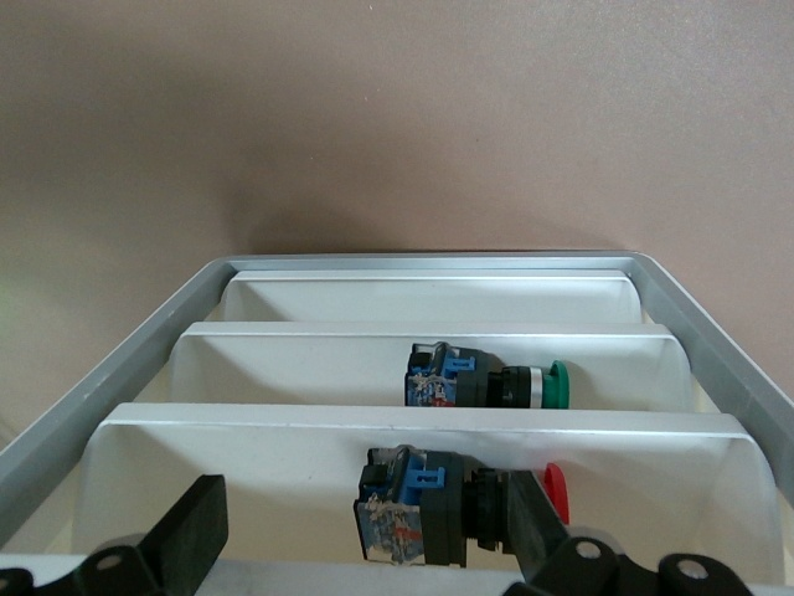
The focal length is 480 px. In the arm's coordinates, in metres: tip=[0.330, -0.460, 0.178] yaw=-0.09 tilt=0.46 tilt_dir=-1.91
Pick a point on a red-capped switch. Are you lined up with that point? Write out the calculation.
Red-capped switch: at (428, 507)
Going straight down, the gripper lands at: (370, 485)
Offset right in the image ≈ 0.019 m
Offset up in the image ≈ -0.015 m
Image right, in the arm's axes = (cos(yaw), sin(yaw)) = (cos(-0.09), sin(-0.09)) = (0.996, -0.090)
Image up, in the arm's axes = (-sin(yaw), cos(yaw)) = (0.090, 0.996)
Move = offset right × image right + offset up × image up = 0.019 × (0.996, -0.090) + (-0.015) × (0.090, 0.996) = (0.018, -0.017) m
Target = tip + move = (0.330, -0.460) + (0.018, -0.017) = (0.348, -0.477) m
Distance to move = √(0.018² + (-0.017)²) = 0.025 m
Lined up (within 0.02 m)? 0.025 ≥ 0.02, so no
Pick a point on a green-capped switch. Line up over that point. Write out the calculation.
Green-capped switch: at (484, 379)
Going straight down, the gripper lands at: (370, 485)
Offset right in the image ≈ 0.041 m
Offset up in the image ≈ -0.010 m (measured parallel to the ground, though from here the point appears above the landing spot)
Image right, in the arm's axes = (cos(yaw), sin(yaw)) = (cos(-0.09), sin(-0.09)) = (0.996, -0.090)
Image up, in the arm's axes = (-sin(yaw), cos(yaw)) = (0.090, 0.996)
Move = offset right × image right + offset up × image up = 0.041 × (0.996, -0.090) + (-0.010) × (0.090, 0.996) = (0.040, -0.014) m
Target = tip + move = (0.330, -0.460) + (0.040, -0.014) = (0.370, -0.474) m
Distance to move = √(0.040² + (-0.014)²) = 0.042 m
Already lined up (within 0.02 m)? 0.042 ≥ 0.02, so no
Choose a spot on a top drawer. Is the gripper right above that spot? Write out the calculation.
Top drawer: at (248, 460)
Going straight down, the gripper lands at: (370, 485)
Offset right in the image ≈ -0.057 m
Offset up in the image ≈ -0.020 m (measured parallel to the ground, though from here the point appears above the landing spot)
Image right, in the arm's axes = (cos(yaw), sin(yaw)) = (cos(-0.09), sin(-0.09)) = (0.996, -0.090)
Image up, in the arm's axes = (-sin(yaw), cos(yaw)) = (0.090, 0.996)
Move = offset right × image right + offset up × image up = -0.057 × (0.996, -0.090) + (-0.020) × (0.090, 0.996) = (-0.059, -0.015) m
Target = tip + move = (0.330, -0.460) + (-0.059, -0.015) = (0.271, -0.475) m
Distance to move = √((-0.059)² + (-0.015)²) = 0.061 m
Lined up (within 0.02 m)? 0.061 ≥ 0.02, so no
